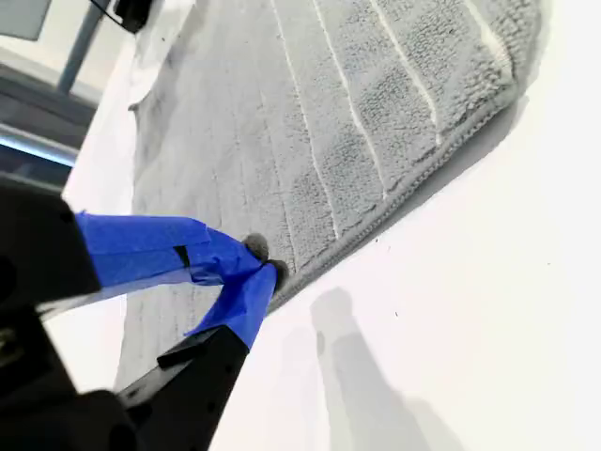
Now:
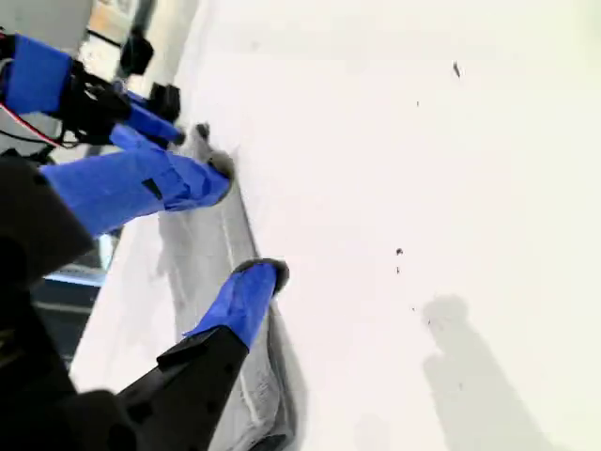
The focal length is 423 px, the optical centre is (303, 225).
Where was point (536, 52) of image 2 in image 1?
out of view
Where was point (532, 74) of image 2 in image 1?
out of view
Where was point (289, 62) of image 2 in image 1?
out of view
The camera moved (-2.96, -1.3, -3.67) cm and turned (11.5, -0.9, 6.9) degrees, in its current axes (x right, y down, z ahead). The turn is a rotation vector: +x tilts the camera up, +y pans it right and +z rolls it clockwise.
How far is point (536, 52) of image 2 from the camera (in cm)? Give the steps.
In image 1: out of view, so can't triangulate
Depth: about 19.3 cm
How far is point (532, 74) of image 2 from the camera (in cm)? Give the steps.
In image 1: out of view, so can't triangulate
Depth: about 19.1 cm
